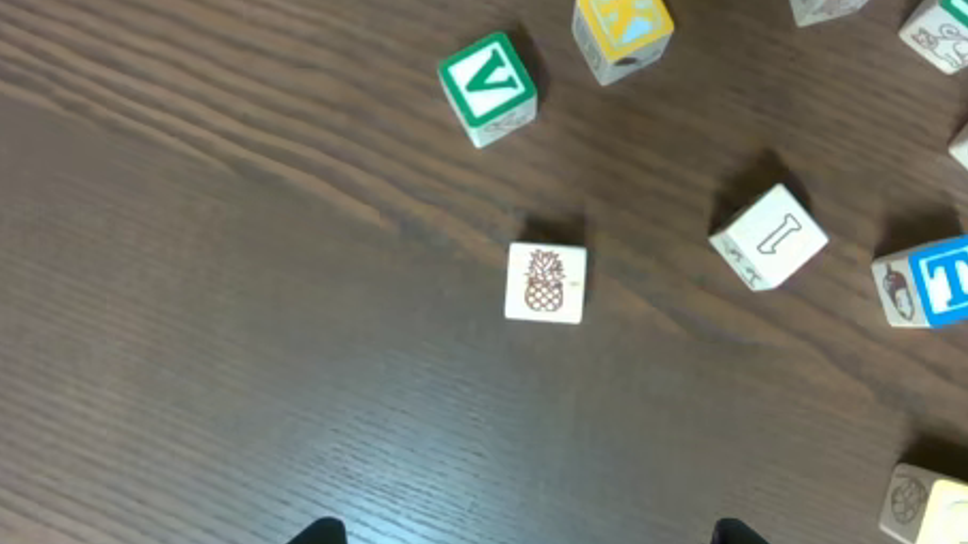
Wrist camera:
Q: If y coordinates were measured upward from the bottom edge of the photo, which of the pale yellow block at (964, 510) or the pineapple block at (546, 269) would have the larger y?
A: The pineapple block.
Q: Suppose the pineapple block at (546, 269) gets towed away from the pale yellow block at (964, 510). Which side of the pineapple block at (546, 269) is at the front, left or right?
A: Left.
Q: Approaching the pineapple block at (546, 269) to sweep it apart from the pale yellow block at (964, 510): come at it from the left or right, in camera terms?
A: Right.
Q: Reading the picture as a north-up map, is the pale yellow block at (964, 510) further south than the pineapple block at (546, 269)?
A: Yes.
